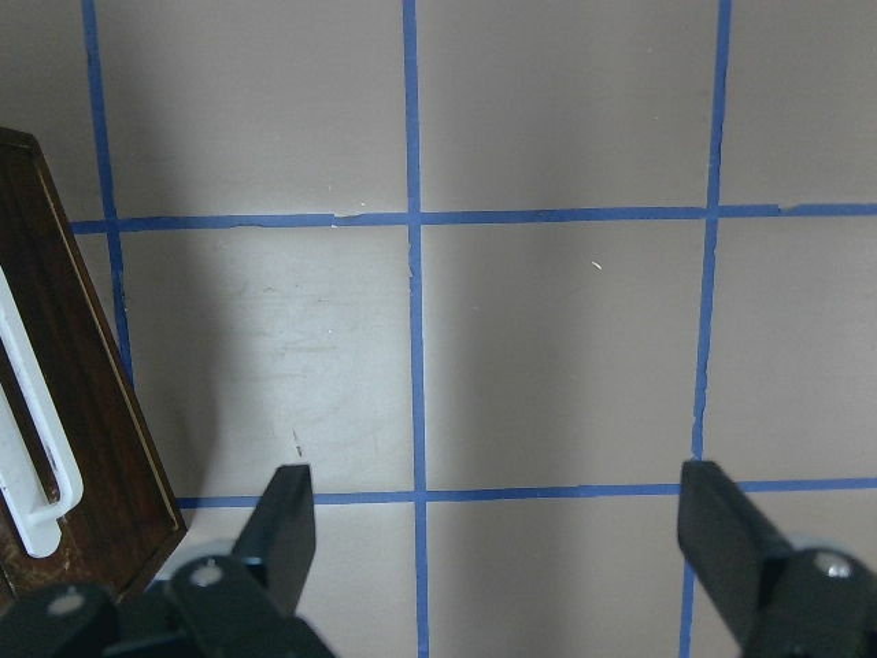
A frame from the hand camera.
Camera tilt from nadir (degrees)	11
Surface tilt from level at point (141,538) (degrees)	90
